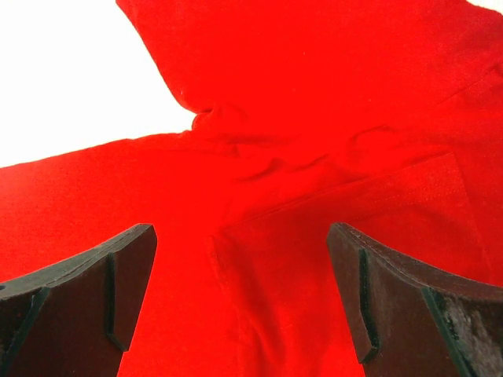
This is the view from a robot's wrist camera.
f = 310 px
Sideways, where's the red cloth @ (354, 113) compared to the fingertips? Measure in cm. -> Should be 6.9cm right.
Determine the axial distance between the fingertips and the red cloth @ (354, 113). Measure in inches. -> 3.0in.
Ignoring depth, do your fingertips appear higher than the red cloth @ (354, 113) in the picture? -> No.
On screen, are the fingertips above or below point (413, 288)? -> In the photo, the fingertips are above point (413, 288).
